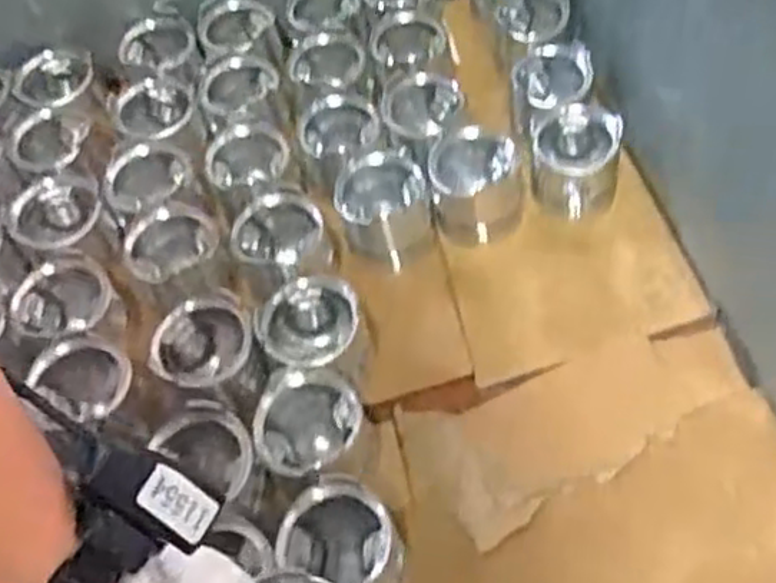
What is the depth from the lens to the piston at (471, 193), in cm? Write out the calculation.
Edge pixels: (471, 124), (471, 246)
Actual span across the line of sight ≈ 11.5 cm
Span in pixels = 246 − 124 = 122 px
Focal length ≈ 910 px
Distance = focal length × actual span ÷ span in pixels = 910 × 11.5 ÷ 122 = 85.8 cm
